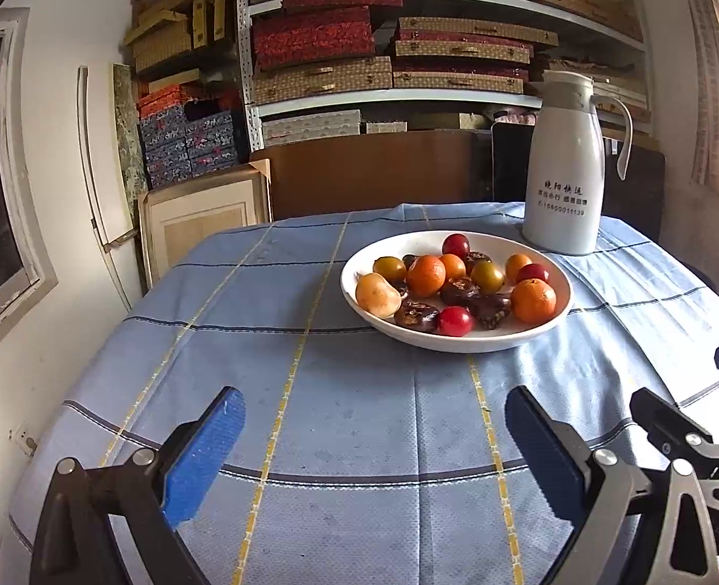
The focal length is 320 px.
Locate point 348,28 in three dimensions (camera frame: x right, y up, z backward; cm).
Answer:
(-5.2, 93.3, -84.1)

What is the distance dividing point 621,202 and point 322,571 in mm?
1675

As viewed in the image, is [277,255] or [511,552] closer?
[511,552]

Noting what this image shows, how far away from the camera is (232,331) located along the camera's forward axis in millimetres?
337

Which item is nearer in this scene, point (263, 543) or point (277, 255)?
point (263, 543)

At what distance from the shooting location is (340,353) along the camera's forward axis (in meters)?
0.294

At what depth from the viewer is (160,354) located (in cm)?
30.7

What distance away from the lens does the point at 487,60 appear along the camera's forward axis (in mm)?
946

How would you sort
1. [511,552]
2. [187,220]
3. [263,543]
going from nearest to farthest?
[511,552]
[263,543]
[187,220]

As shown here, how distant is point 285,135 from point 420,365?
3.865 feet

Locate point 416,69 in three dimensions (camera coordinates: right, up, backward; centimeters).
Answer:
(20.8, 85.9, -99.8)

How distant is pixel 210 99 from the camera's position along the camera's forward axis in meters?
1.217

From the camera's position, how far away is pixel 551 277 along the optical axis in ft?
1.069

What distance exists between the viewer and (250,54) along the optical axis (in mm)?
947

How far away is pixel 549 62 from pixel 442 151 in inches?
30.18

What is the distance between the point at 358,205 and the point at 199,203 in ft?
2.150

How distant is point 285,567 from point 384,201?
3.930 feet

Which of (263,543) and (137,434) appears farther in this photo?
(137,434)

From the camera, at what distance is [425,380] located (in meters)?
0.253

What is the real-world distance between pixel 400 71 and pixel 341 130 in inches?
13.16

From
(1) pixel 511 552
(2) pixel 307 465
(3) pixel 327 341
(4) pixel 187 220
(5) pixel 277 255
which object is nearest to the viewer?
(1) pixel 511 552

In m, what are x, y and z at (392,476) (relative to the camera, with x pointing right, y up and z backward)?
(0.020, -0.119, -0.181)

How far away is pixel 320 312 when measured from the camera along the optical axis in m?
0.356
